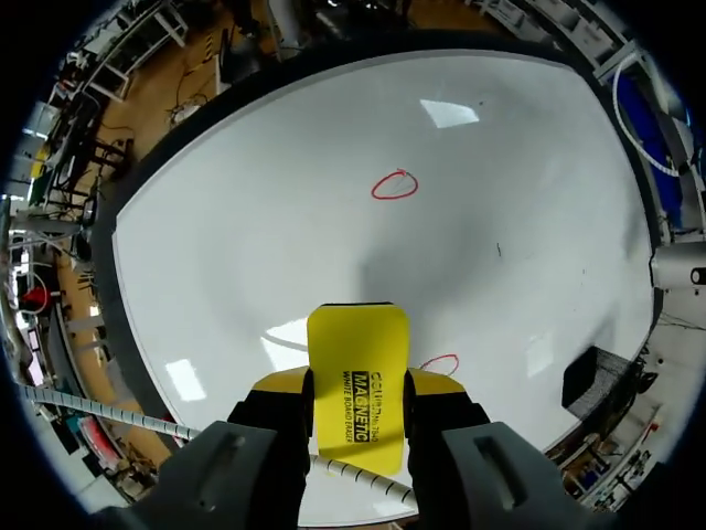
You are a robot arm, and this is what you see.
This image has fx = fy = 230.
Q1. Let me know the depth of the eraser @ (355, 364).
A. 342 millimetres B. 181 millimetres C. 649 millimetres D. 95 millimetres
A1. D.

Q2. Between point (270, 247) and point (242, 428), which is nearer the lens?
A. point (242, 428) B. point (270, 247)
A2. A.

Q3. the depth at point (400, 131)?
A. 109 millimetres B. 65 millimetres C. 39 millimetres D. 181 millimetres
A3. D.

